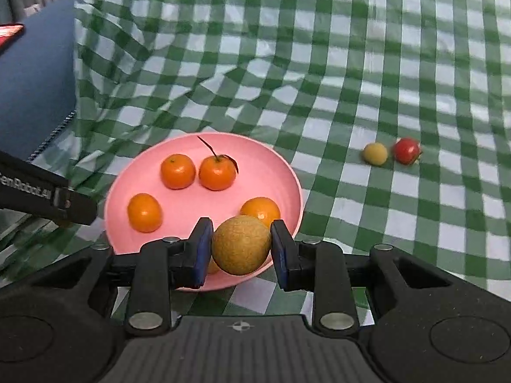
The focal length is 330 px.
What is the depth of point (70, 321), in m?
0.052
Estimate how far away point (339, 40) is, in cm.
50.0
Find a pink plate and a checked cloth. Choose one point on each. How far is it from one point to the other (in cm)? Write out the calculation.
Pink plate: pixel (266, 174), depth ≈ 34.9 cm
Checked cloth: pixel (316, 9), depth ≈ 50.2 cm
Offset in the image plane ≈ 28.1 cm
Depth offset = 50.2 − 34.9 = 15.3 cm
Straight-line distance = √(offset in the image plane² + depth offset²) = √(28.1² + 15.3²) = 32.0 cm
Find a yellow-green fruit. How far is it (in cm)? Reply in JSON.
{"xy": [242, 238], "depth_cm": 12.6}
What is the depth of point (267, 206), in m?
0.291
